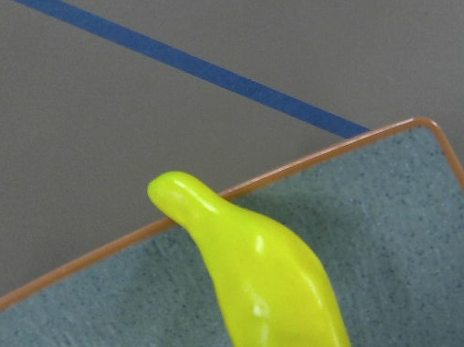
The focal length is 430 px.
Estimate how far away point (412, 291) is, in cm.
17.5
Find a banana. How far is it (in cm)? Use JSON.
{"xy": [272, 283], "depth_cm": 13.5}
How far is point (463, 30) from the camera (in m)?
0.244
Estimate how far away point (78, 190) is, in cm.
21.6
